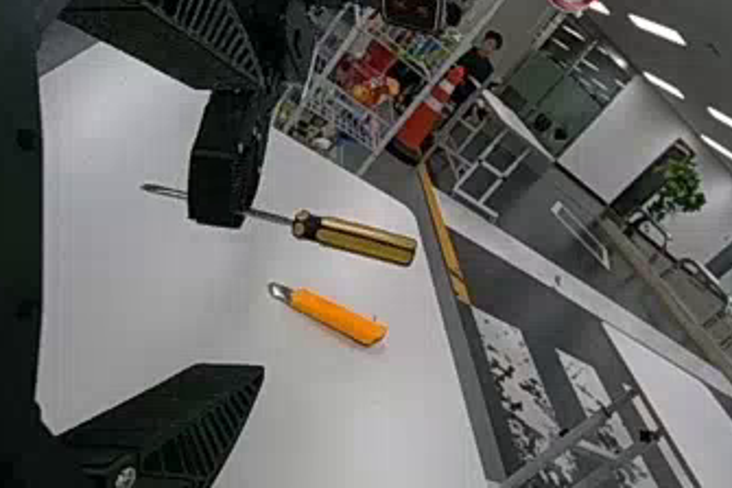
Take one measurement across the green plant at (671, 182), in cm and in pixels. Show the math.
True size: about 73.2 cm
Endpoints: (667, 163), (677, 210)
Apparent size = sqrt((677 - 667)^2 + (210 - 163)^2) = 48 px
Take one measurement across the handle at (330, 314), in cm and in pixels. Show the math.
True size: about 11.7 cm
Endpoints: (292, 297), (382, 338)
Apparent size = sqrt((382 - 292)^2 + (338 - 297)^2) = 99 px
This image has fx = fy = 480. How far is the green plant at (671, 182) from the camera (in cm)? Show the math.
Depth = focal length * true size / apparent size = 480 * 73.2 / 48 = 732.0 cm
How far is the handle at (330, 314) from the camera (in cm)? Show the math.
Depth = focal length * true size / apparent size = 480 * 11.7 / 99 = 56.7 cm
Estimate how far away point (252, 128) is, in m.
0.317
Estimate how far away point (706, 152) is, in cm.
715.3
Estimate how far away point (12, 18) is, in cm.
8.5
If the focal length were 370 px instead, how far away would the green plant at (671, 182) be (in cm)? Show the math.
Depth = focal length * true size / apparent size = 370 * 73.2 / 48 = 564.2 cm
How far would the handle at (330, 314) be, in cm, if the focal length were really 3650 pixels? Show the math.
Depth = focal length * true size / apparent size = 3650 * 11.7 / 99 = 431.4 cm
